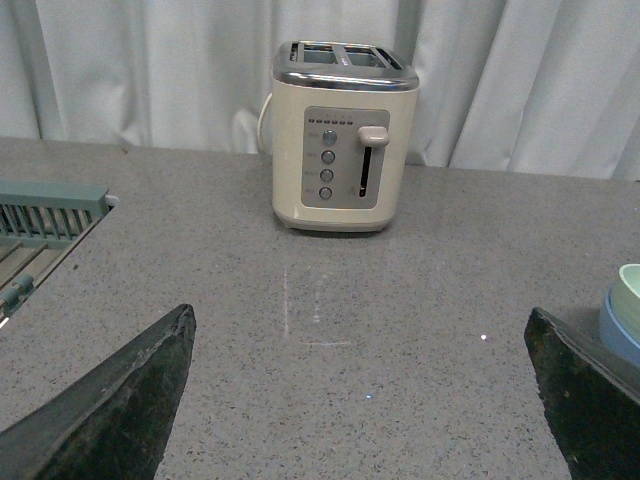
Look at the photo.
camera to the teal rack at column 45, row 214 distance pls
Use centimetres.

56.4cm

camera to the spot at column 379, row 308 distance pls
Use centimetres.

38.8cm

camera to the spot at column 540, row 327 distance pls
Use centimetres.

9.2cm

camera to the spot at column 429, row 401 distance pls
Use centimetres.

30.2cm

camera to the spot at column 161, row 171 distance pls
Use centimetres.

62.9cm

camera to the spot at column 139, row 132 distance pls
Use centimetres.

70.0cm

